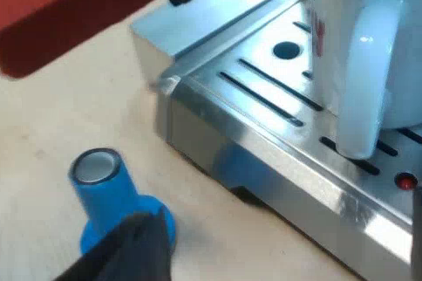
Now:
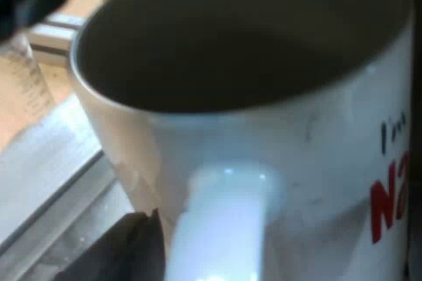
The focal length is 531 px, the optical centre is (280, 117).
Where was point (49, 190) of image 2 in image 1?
[232, 18]
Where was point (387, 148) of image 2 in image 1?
out of view
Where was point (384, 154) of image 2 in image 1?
out of view
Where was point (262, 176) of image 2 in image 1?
[398, 1]
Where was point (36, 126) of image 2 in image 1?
out of view
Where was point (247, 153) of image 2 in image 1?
out of view
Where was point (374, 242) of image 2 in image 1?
out of view
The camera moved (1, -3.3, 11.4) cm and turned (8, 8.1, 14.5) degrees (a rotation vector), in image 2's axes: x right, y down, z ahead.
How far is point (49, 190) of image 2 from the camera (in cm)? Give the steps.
In image 1: (232, 18)
Lens distortion: small
Corrected for the turn = (232, 18) rotated by (-8, -8.1, -14.5) degrees = (142, 116)
Parallax in x = 142 - 49 = 93 px
Pixels from centre = 142 - 280 = -138 px
Depth = (focal length * move right - pixels from centre * move ahead) / parallax = (531 * 1 - (-138) * 11.4) / 93 = (531 - (-1573.2)) / 93 = 2104.2 / 93 = 22.6 cm
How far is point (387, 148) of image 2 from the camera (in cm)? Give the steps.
In image 1: out of view, so can't triangulate
Depth by eye: about 11.8 cm
